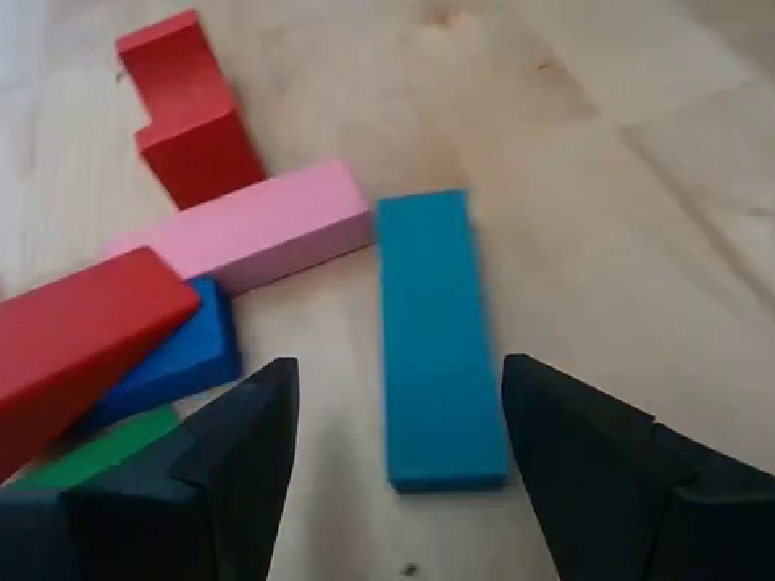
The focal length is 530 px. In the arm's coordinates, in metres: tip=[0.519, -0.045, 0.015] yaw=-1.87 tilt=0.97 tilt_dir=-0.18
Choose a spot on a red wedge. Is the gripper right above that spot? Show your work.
Red wedge: pixel (31, 363)
Where the gripper would land: (405, 390)
Error right in the picture ≈ -0.077 m
Error up in the picture ≈ 0.003 m
Picture right, in the arm's axes = (cos(yaw), sin(yaw)) = (cos(-1.87), sin(-1.87)) = (-0.295, -0.956)
Picture up, in the arm's axes = (-sin(yaw), cos(yaw)) = (0.956, -0.295)
Move = error right × picture right + error up × picture up = -0.077 × (-0.295, -0.956) + 0.003 × (0.956, -0.295) = (0.026, 0.073) m
Goal = tip + move = (0.519, -0.045) + (0.026, 0.073) = (0.545, 0.028) m
Length of the move = √(0.026² + 0.073²) = 0.077 m
Lined up (within 0.02 m)? 0.077 ≥ 0.02, so no
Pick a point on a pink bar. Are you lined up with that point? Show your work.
Pink bar: pixel (259, 229)
Where the gripper would land: (405, 390)
Error right in the picture ≈ -0.037 m
Error up in the picture ≈ 0.047 m
Picture right, in the arm's axes = (cos(yaw), sin(yaw)) = (cos(-1.87), sin(-1.87)) = (-0.295, -0.956)
Picture up, in the arm's axes = (-sin(yaw), cos(yaw)) = (0.956, -0.295)
Move = error right × picture right + error up × picture up = -0.037 × (-0.295, -0.956) + 0.047 × (0.956, -0.295) = (0.056, 0.022) m
Goal = tip + move = (0.519, -0.045) + (0.056, 0.022) = (0.575, -0.023) m
Length of the move = √(0.056² + 0.022²) = 0.060 m
Lined up (within 0.02 m)? 0.060 ≥ 0.02, so no
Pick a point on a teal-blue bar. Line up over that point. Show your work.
Teal-blue bar: pixel (436, 341)
Where the gripper would land: (405, 390)
Error right in the picture ≈ 0.008 m
Error up in the picture ≈ 0.011 m
Picture right, in the arm's axes = (cos(yaw), sin(yaw)) = (cos(-1.87), sin(-1.87)) = (-0.295, -0.956)
Picture up, in the arm's axes = (-sin(yaw), cos(yaw)) = (0.956, -0.295)
Move = error right × picture right + error up × picture up = 0.008 × (-0.295, -0.956) + 0.011 × (0.956, -0.295) = (0.008, -0.011) m
Goal = tip + move = (0.519, -0.045) + (0.008, -0.011) = (0.527, -0.056) m
Length of the move = √(0.008² + (-0.011)²) = 0.014 m
Lined up before the move (within 0.02 m)? 0.014 < 0.02, so yes
